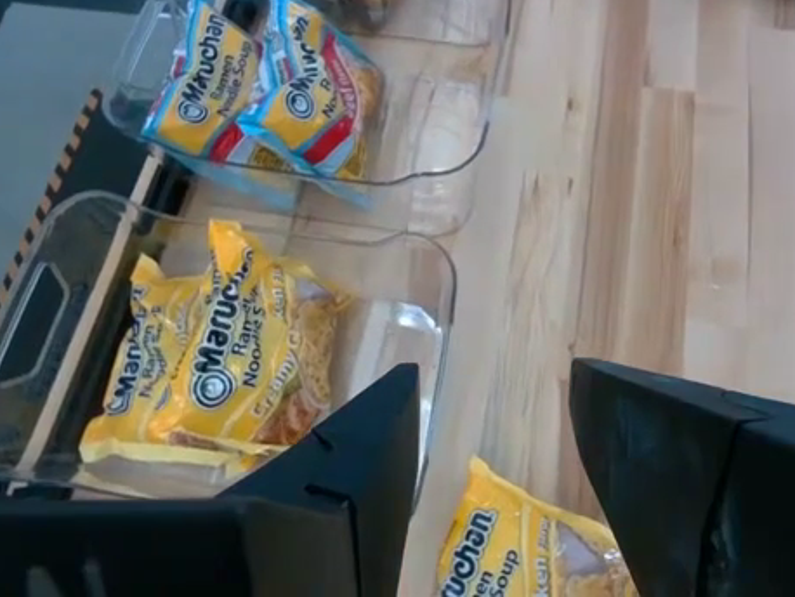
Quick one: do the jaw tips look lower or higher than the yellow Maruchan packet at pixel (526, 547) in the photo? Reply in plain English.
In the photo, the jaw tips appear higher than the yellow Maruchan packet at pixel (526, 547).
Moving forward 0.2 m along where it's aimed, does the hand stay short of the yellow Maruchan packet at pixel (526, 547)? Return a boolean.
false
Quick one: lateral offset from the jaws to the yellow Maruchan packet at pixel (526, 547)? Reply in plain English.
Centering the tool tip on the yellow Maruchan packet at pixel (526, 547) calls for a sideways translation of 1.5 in to the right.
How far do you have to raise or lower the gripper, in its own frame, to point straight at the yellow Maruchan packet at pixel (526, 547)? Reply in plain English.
In the end effector's frame, the vertical correction needed to align with the yellow Maruchan packet at pixel (526, 547) is 7.7 in down.
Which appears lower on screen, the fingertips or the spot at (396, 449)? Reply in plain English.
In the picture, the spot at (396, 449) appears lower than the fingertips.
